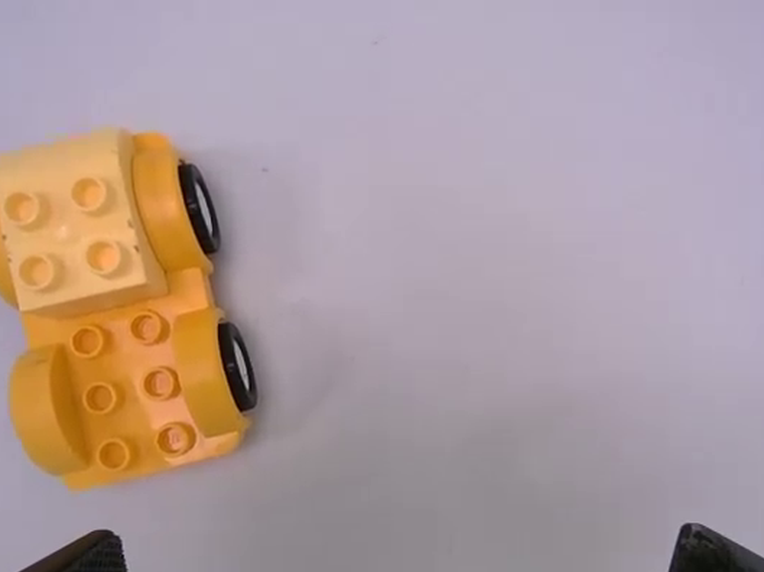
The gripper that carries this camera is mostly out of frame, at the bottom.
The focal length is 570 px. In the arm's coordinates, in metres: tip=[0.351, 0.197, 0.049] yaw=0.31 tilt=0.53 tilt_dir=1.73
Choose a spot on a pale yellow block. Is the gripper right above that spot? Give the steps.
Pale yellow block: at (81, 256)
Where the gripper would land: (373, 483)
Gap right in the image ≈ -0.075 m
Gap up in the image ≈ 0.062 m
Image right, in the arm's axes = (cos(yaw), sin(yaw)) = (cos(0.31), sin(0.31)) = (0.952, 0.305)
Image up, in the arm's axes = (-sin(yaw), cos(yaw)) = (-0.305, 0.952)
Move = gap right × image right + gap up × image up = -0.075 × (0.952, 0.305) + 0.062 × (-0.305, 0.952) = (-0.090, 0.036) m
New position = tip + move = (0.351, 0.197) + (-0.090, 0.036) = (0.261, 0.233) m
Length of the move = √((-0.090)² + 0.036²) = 0.097 m
Lined up (within 0.02 m)? 0.097 ≥ 0.02, so no
